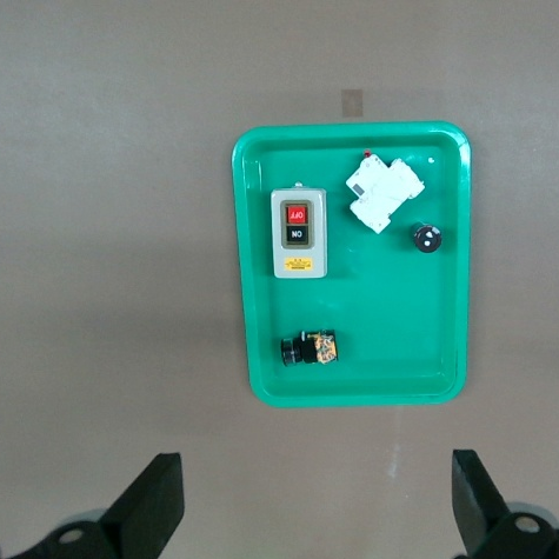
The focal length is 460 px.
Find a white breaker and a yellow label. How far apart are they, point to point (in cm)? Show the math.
White breaker: pixel (383, 187), depth ≈ 50.1 cm
Yellow label: pixel (295, 264), depth ≈ 50.4 cm
Gap in the image plane ≈ 12.7 cm
Depth gap = 50.4 - 50.1 = 0.3 cm
Total distance = sqrt(gap in the image plane^2 + depth gap^2) = sqrt(12.7^2 + 0.3^2) = 12.7 cm
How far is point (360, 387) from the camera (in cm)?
57.4
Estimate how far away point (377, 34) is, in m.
0.50
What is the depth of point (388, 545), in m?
0.64
